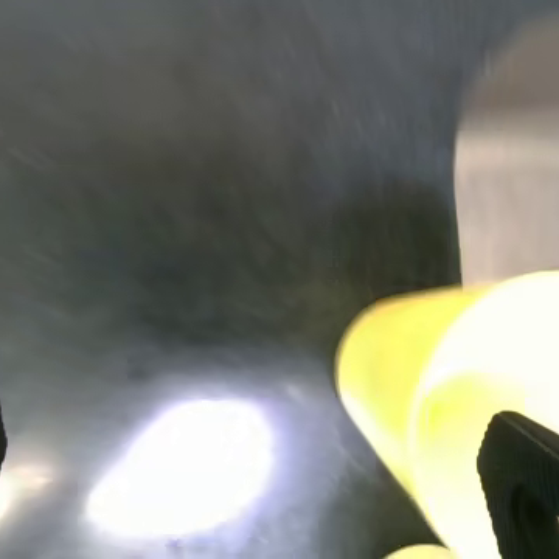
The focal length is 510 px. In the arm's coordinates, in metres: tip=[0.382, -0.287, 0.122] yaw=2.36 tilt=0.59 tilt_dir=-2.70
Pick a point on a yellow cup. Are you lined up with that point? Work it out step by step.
Yellow cup: pixel (548, 347)
Spot straight below the gripper: (176, 394)
Offset right in the image ≈ 0.092 m
Offset up in the image ≈ 0.022 m
Image right, in the arm's axes = (cos(yaw), sin(yaw)) = (cos(2.36), sin(2.36)) = (-0.710, 0.704)
Image up, in the arm's axes = (-sin(yaw), cos(yaw)) = (-0.704, -0.710)
Move = offset right × image right + offset up × image up = 0.092 × (-0.710, 0.704) + 0.022 × (-0.704, -0.710) = (-0.081, 0.049) m
Goal = tip + move = (0.382, -0.287) + (-0.081, 0.049) = (0.301, -0.238) m
Distance to move = √((-0.081)² + 0.049²) = 0.095 m
Lined up (within 0.02 m)? 0.095 ≥ 0.02, so no
